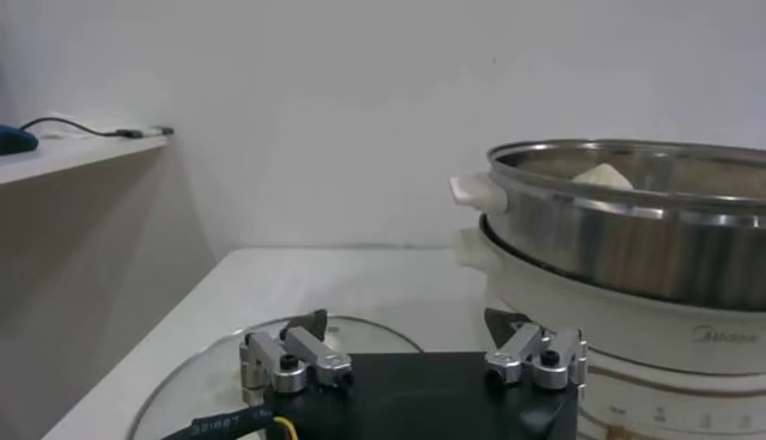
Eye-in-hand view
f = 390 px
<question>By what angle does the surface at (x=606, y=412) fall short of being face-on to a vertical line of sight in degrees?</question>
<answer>84°</answer>
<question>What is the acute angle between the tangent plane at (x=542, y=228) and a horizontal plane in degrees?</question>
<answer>88°</answer>
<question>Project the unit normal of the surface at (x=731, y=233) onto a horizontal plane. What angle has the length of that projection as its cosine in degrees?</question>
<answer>1°</answer>
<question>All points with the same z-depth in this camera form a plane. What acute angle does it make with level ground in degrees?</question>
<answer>70°</answer>
